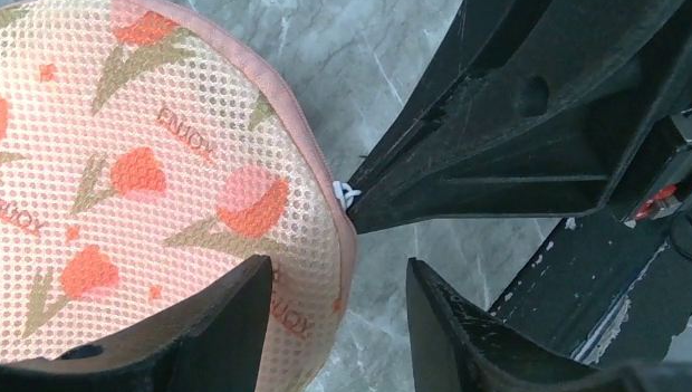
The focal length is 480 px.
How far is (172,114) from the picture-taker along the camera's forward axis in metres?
0.155

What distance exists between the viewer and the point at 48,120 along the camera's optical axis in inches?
6.33

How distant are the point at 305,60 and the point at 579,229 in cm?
19.0

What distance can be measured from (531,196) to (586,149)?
24 mm

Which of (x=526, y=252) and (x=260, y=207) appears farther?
(x=526, y=252)

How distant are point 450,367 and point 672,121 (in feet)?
0.248

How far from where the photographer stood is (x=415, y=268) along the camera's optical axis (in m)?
0.130

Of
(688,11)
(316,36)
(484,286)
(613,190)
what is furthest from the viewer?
(484,286)

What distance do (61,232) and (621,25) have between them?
6.91 inches

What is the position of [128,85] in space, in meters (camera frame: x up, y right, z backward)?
(0.035, -0.069, -0.156)

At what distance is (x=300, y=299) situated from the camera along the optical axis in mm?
150

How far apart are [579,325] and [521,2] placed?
0.242m

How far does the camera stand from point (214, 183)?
156 mm

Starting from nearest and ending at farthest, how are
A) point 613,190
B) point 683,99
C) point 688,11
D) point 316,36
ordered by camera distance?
point 688,11, point 683,99, point 613,190, point 316,36

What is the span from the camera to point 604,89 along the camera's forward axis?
9.9cm

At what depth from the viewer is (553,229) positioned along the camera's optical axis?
0.936 feet

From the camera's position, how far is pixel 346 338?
259 mm

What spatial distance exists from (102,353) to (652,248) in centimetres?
32.0

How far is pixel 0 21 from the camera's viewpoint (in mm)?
160

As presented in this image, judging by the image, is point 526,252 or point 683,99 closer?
point 683,99

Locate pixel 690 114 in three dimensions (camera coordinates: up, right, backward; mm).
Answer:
(18, 75, -103)

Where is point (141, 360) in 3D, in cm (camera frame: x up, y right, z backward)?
(-2.4, -3.0, -7.0)
